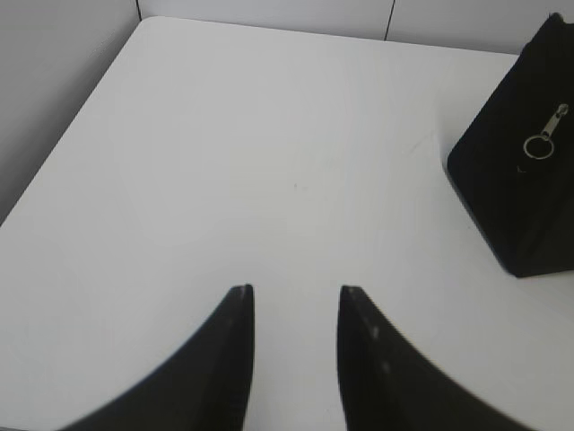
For this image, determine the depth of pixel [334, 144].
=> The depth is 516 mm.
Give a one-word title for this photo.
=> Tabletop
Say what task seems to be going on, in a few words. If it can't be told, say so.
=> Unclear; gripper open above a tabletop
How far do you reckon pixel [334, 144] is from pixel [523, 55]?
=> Roughly 207 mm in a straight line.
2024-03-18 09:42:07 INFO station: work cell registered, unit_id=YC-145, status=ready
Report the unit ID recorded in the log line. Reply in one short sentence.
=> The unit ID is YC-145.
how far the zipper at [543, 136] from pixel [221, 367]
=> Best guess: 395 mm.
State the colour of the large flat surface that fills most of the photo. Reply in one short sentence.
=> The large flat surface is white.
Is pixel [174, 178] more distant from the camera than 970 mm? Reply YES or NO.
=> NO
